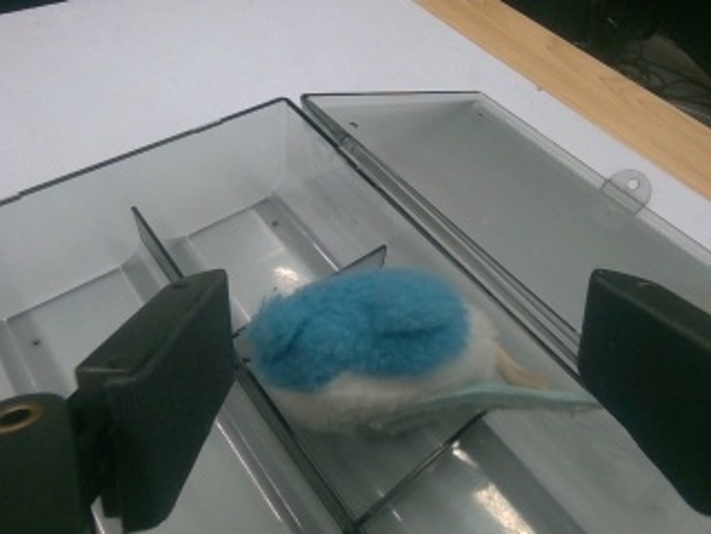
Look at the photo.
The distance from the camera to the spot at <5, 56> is 24 cm.
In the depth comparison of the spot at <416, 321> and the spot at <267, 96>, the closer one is the spot at <416, 321>.
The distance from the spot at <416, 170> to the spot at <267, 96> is 9 cm.
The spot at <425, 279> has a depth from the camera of 11 cm.
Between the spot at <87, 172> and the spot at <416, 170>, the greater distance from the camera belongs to the spot at <416, 170>.
